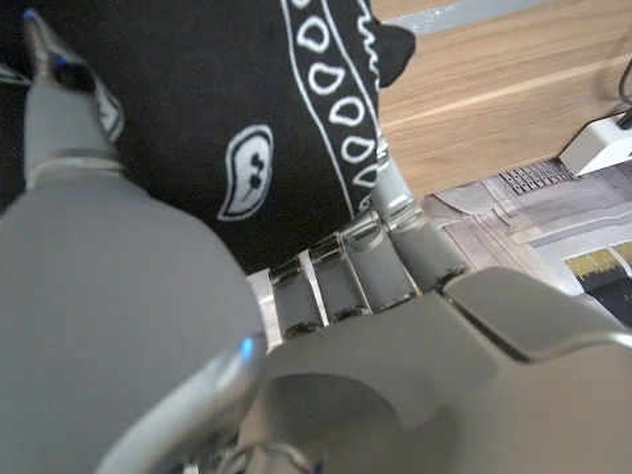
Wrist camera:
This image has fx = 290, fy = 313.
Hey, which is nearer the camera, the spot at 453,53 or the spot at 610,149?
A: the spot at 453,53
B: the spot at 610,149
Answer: A
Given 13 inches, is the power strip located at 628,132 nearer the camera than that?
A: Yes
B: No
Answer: B
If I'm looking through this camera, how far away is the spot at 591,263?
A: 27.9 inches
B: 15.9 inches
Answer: B
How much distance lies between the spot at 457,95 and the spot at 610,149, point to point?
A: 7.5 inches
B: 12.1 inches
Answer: B
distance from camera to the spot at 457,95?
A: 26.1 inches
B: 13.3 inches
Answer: B
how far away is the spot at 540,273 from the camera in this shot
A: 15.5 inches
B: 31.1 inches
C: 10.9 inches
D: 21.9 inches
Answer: A
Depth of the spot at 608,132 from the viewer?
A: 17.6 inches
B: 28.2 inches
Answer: A
